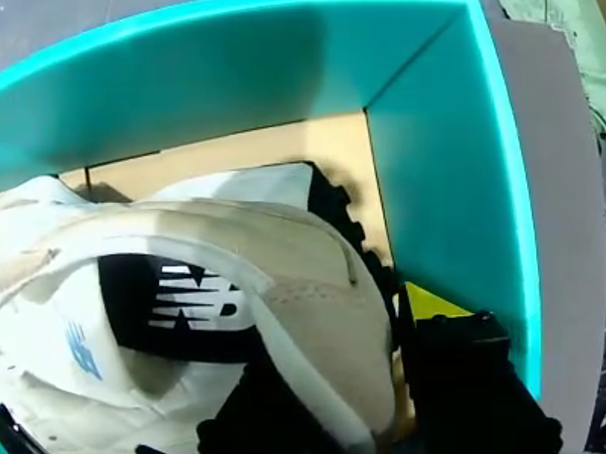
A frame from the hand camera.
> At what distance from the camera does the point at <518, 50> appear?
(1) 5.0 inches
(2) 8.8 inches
(2)
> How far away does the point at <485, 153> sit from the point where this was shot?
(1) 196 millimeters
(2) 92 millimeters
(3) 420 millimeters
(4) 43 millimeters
(2)
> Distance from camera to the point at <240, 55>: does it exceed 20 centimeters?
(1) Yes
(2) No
(2)
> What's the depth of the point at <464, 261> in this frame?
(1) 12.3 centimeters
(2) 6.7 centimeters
(1)
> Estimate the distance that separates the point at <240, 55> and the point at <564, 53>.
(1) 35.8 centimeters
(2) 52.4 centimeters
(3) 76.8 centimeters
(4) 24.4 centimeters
(1)
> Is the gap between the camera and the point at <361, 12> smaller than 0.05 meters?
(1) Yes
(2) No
(2)
